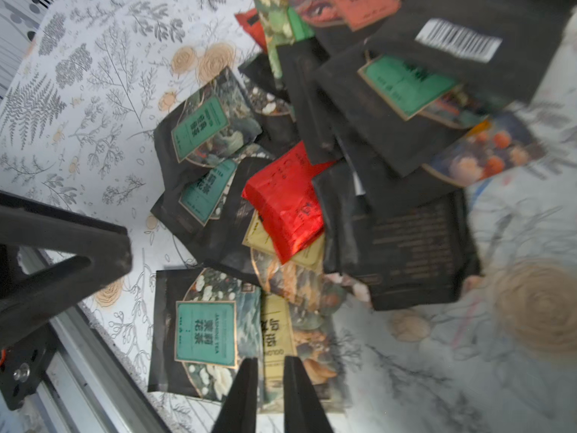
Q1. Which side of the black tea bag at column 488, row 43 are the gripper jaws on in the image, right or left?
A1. Left.

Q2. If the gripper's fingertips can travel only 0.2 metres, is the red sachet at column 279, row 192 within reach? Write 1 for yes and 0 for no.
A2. 1

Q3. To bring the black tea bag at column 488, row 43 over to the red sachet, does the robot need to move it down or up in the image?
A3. Down.

